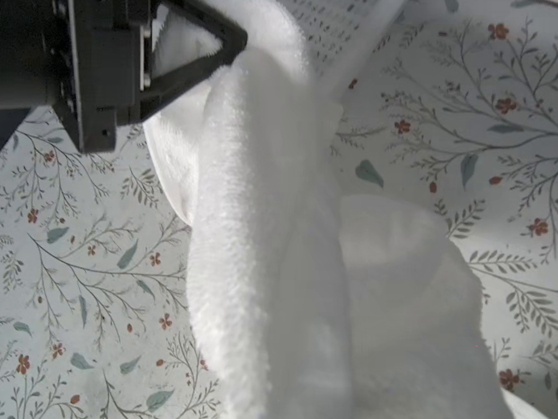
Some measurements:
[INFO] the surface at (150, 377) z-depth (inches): 14
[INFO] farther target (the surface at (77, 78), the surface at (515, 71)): surface at (515, 71)
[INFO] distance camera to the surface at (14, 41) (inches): 5
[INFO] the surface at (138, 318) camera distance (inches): 15
